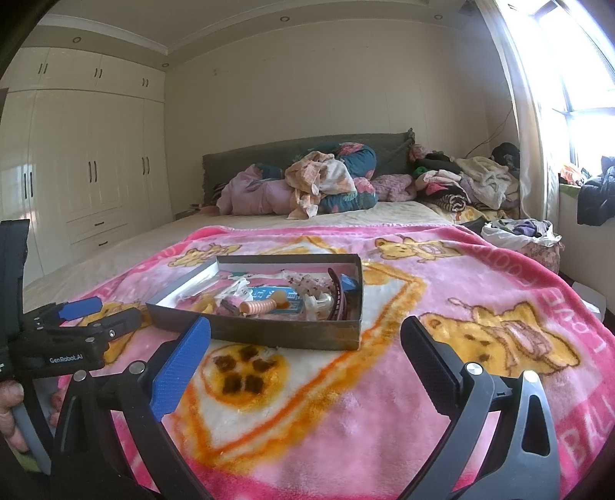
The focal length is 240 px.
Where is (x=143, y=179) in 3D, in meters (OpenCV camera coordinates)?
(-1.964, -0.879, 2.266)

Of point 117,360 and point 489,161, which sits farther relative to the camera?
point 489,161

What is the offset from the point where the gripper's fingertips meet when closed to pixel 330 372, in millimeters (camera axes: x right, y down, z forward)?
(23, 81, 80)

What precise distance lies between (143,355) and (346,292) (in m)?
0.292

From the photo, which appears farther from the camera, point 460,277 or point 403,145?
point 403,145

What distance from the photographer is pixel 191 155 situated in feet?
8.217

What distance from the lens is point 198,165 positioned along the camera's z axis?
2.528 meters

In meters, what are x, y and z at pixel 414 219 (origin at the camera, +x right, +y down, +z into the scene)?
(0.477, -0.143, 0.953)

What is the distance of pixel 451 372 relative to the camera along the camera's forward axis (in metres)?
0.065

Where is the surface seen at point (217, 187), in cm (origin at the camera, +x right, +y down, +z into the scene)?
(-89.3, -65.9, 221.8)

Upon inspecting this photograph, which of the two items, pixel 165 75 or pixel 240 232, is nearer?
pixel 240 232

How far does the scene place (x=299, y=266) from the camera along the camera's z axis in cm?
46.5

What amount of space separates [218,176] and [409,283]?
93.26 inches

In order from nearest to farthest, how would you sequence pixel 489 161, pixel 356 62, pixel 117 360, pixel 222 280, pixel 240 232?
1. pixel 117 360
2. pixel 222 280
3. pixel 240 232
4. pixel 489 161
5. pixel 356 62

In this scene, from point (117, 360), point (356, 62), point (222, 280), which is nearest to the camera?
point (117, 360)

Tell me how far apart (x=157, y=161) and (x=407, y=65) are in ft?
10.423

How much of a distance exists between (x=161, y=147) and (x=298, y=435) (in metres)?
3.377

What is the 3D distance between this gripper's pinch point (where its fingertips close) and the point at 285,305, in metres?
0.210

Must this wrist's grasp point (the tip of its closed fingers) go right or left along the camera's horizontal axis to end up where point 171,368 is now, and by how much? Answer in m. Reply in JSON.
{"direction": "left", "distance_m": 0.053}

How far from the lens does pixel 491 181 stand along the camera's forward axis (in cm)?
123.1

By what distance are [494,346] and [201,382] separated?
1.033 feet

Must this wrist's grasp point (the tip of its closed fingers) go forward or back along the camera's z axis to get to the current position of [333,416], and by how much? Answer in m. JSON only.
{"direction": "forward", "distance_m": 0.032}

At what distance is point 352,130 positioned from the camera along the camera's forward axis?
2100 mm

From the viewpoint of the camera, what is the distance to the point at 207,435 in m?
0.141

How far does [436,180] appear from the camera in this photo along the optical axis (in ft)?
4.695

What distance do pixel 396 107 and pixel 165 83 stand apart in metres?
3.056

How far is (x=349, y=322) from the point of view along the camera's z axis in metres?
0.230
